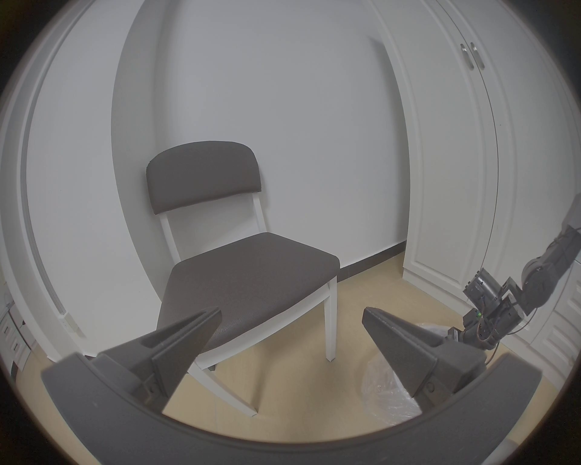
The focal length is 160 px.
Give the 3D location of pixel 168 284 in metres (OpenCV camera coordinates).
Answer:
(-0.309, 0.129, 0.320)

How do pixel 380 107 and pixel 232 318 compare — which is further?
pixel 380 107

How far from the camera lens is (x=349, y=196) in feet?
2.556

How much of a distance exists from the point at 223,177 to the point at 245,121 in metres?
0.263

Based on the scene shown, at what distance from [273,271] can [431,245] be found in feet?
2.444

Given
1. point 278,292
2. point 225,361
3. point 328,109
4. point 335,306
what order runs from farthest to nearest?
point 328,109
point 225,361
point 335,306
point 278,292

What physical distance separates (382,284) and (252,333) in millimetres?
837

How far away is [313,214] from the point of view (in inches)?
29.12

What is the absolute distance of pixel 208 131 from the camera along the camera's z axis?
1.620 ft

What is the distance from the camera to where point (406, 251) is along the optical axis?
73.9cm

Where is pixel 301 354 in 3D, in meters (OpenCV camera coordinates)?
(0.040, 0.475, 0.522)

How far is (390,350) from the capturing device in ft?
0.191

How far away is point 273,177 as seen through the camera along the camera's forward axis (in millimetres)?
631

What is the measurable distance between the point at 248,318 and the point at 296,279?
0.115 m

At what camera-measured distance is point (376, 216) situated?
0.885 meters

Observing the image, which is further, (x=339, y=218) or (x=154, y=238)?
(x=339, y=218)

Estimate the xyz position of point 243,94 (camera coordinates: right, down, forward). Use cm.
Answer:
(-19.4, -56.4, 48.8)

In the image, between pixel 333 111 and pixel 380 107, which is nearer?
pixel 333 111

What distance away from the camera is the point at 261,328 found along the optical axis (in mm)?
255

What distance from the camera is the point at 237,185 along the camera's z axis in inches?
20.36

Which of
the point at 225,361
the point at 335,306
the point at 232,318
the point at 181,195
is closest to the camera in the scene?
the point at 232,318

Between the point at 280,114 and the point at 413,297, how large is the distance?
1.091 metres

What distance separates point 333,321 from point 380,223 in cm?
75.1
